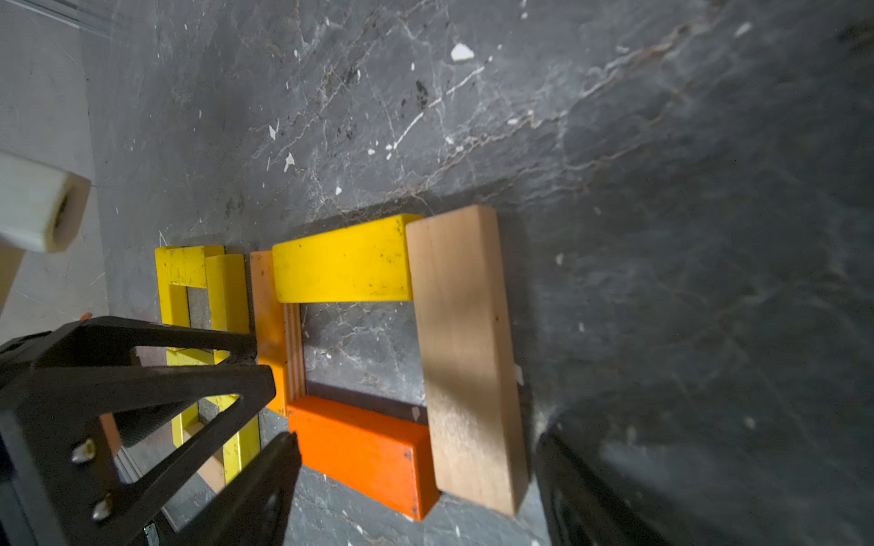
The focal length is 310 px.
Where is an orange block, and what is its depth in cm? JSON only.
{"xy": [371, 450], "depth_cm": 13.1}
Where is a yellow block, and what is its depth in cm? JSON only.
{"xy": [350, 264], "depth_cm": 12.8}
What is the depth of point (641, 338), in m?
0.082
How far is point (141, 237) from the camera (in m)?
0.374
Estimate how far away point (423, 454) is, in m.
0.120
